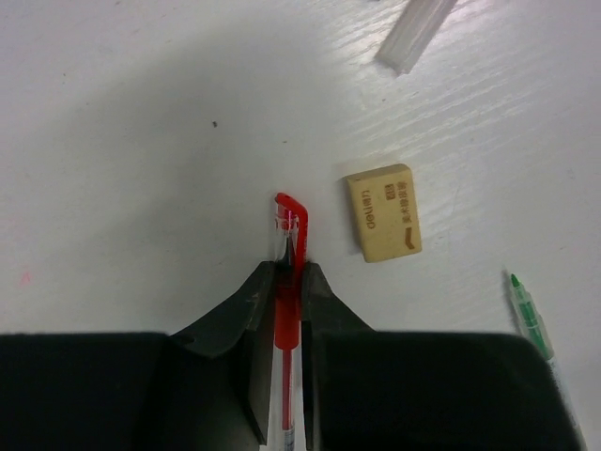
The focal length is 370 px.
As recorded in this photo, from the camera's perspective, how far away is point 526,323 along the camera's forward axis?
6.44 inches

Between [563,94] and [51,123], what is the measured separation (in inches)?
7.19

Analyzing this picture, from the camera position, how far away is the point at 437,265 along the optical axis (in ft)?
0.503

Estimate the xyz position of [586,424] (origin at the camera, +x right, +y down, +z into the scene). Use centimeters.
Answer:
(14.7, 10.1, 18.9)

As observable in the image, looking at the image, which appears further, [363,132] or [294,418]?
[294,418]

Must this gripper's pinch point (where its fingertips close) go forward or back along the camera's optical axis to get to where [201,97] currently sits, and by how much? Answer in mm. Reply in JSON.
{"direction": "back", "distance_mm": 23}

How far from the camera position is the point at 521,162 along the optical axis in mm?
138

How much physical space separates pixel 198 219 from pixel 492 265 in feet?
0.402

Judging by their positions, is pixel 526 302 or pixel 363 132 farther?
pixel 526 302

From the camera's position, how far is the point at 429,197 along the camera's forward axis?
5.60 inches

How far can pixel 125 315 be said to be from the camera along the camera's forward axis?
160 millimetres

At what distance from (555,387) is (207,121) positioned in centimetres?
12.4

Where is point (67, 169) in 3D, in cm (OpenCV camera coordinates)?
(-8.8, -2.3, 13.5)

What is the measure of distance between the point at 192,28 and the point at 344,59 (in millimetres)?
51

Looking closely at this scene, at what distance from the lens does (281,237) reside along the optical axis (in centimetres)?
14.6

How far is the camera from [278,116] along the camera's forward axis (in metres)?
0.130

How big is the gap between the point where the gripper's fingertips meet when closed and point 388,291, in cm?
4.4

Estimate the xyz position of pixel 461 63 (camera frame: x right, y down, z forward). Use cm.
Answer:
(5.4, -5.7, 12.4)

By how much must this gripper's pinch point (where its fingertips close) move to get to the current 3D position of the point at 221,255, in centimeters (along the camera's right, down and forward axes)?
(-2.7, -0.6, 0.0)

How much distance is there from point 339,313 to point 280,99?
7.7 cm

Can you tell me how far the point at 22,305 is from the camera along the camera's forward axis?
0.157 metres

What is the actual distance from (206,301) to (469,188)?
4.59 inches

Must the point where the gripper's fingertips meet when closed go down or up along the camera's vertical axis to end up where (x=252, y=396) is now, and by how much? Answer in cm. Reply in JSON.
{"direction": "down", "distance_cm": 1.8}

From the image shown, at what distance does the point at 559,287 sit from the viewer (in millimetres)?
158
